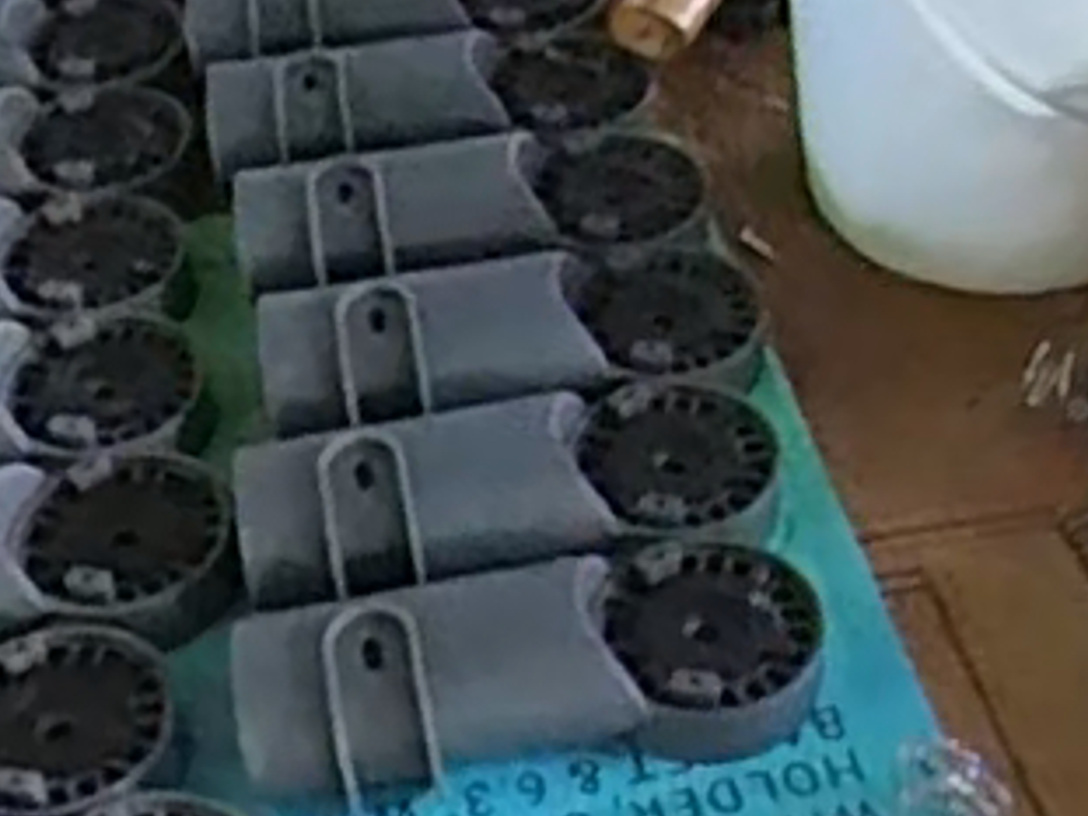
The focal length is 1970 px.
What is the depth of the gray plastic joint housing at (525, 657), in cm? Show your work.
Opposite edges: (230, 706), (824, 638)
Real span ~ 16.7 cm
Span in pixels = sqrt((824 - 230)**2 + (706 - 638)**2) = 598 px
Depth = focal length * real span / span in pixels = 1970 * 16.7 / 598 = 55.0 cm
